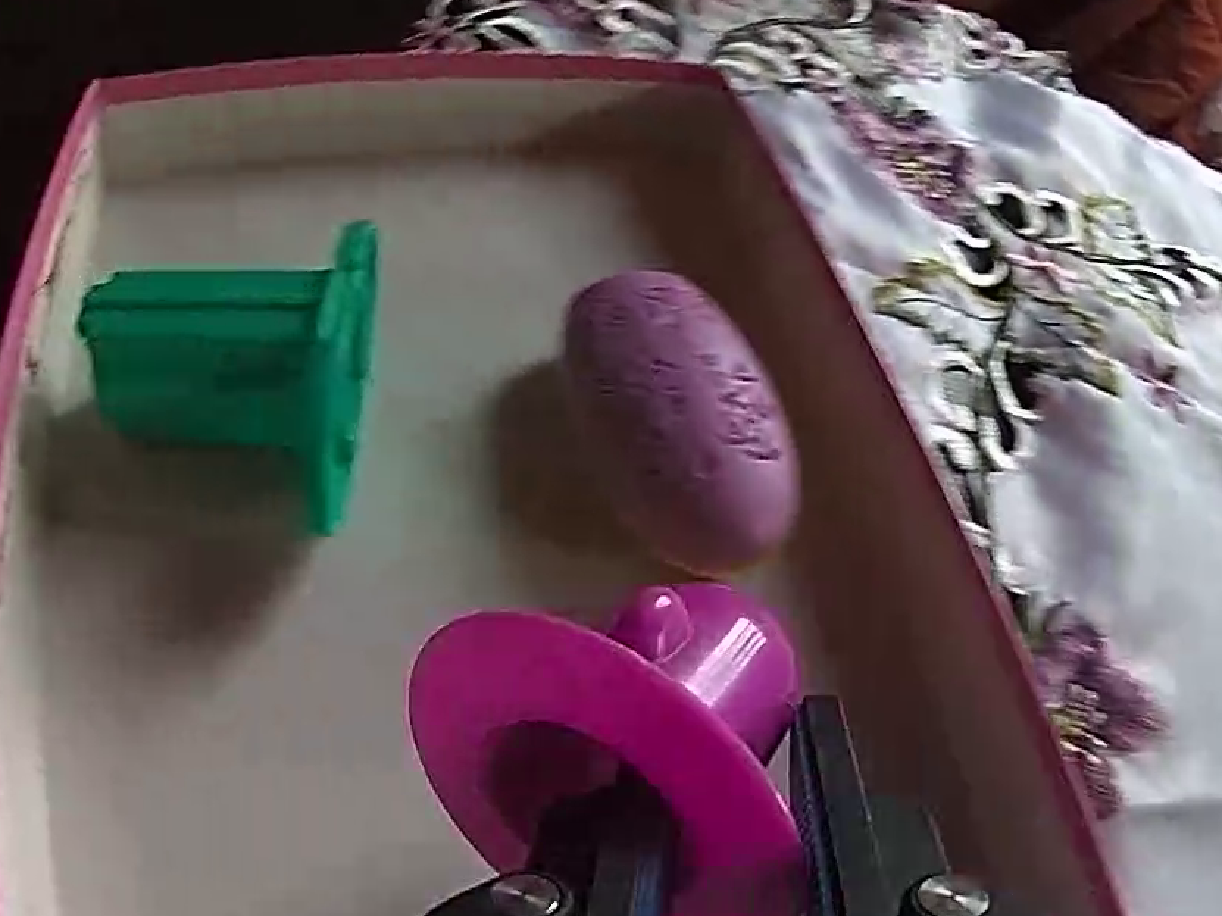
> If the green plastic block located at (x=259, y=360) is pushed straight away from the purple oval soap, which way does the green plastic block located at (x=259, y=360) slide in the image, right or left?
left
> Which side of the purple oval soap, right or left from the camera's view, can a gripper come in from sideways with no risk of bumping the green plastic block located at (x=259, y=360)?
right
